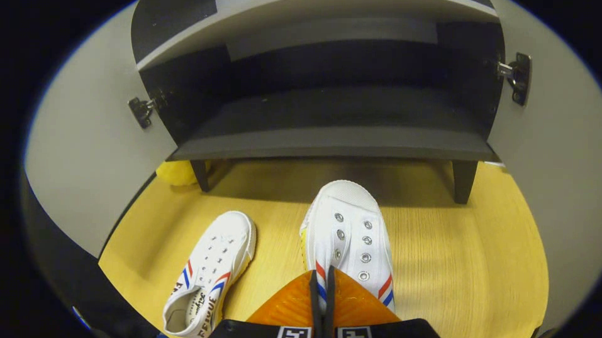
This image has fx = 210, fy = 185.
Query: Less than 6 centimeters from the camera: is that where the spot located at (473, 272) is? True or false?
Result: false
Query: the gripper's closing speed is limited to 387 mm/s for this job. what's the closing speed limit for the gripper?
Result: the gripper's closing speed is limited to 387 mm/s.
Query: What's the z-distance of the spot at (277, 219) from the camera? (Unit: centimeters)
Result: 28.7 centimeters
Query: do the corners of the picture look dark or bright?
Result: the corners look dark, with a rounded fisheye-style edge.
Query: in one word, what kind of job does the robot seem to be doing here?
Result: tidying
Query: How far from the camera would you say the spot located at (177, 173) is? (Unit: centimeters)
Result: 36.0 centimeters
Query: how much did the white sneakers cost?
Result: i can't tell the price of the sneakers from this photo.
